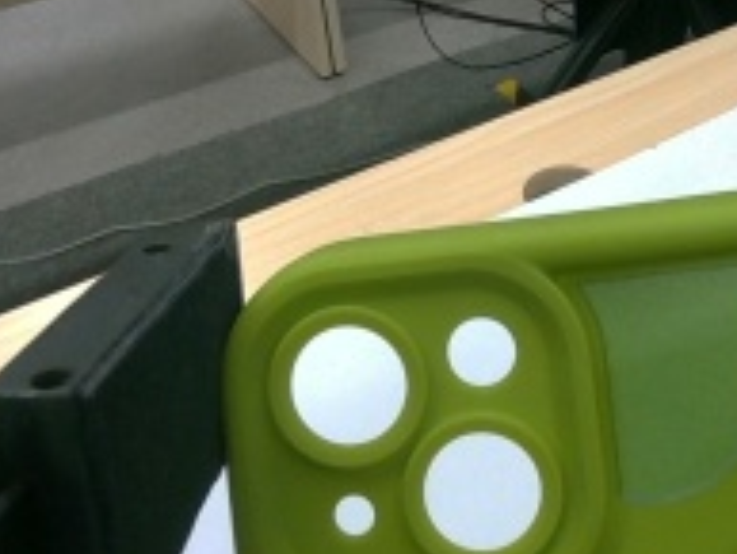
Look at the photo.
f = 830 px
Please compute the straight-line distance between point [318, 494] and the green phone case near [597, 441]. About 30 mm apart.
What is the distance between point [525, 399] and point [693, 55], measured point to point? Estimated: 530 mm.
Measure point [105, 101] to point [601, 196], straight line. They're about 1603 mm apart.
